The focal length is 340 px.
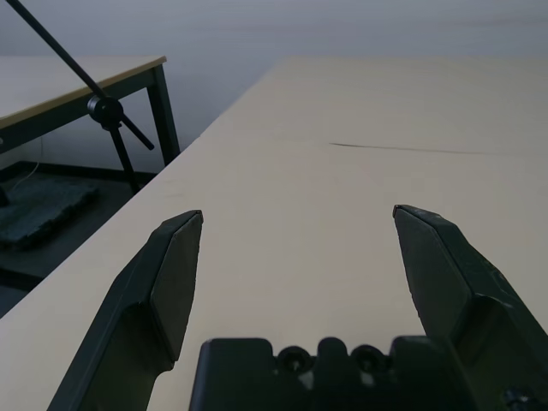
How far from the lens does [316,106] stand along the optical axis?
0.592 m

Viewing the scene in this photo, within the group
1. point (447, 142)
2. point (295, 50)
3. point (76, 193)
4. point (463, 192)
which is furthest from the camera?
point (76, 193)

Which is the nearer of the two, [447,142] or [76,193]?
[447,142]

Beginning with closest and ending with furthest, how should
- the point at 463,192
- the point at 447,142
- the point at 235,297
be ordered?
the point at 235,297 → the point at 463,192 → the point at 447,142

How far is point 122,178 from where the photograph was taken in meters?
2.073

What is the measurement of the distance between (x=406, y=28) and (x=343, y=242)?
3.609ft

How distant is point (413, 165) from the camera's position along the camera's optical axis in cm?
38.8

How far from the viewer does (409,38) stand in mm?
1120

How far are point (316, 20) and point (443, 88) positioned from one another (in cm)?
72.4

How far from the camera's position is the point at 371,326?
0.693ft

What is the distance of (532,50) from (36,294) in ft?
4.443

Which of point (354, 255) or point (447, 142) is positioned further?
point (447, 142)

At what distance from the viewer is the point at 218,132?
510 mm

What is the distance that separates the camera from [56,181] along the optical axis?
205.4 cm

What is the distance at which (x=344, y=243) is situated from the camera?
0.280m

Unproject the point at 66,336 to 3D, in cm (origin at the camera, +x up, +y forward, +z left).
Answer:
(-8.3, 21.5, 13.3)

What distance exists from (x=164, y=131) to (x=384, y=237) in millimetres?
1105

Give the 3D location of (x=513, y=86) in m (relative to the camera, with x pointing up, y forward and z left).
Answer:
(0.223, 0.624, -0.446)

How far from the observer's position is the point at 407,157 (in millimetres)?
408

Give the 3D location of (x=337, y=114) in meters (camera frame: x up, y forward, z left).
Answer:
(0.151, 0.551, -0.105)

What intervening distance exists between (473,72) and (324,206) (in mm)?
635

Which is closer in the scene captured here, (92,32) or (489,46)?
(489,46)

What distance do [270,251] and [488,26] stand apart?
45.86 inches
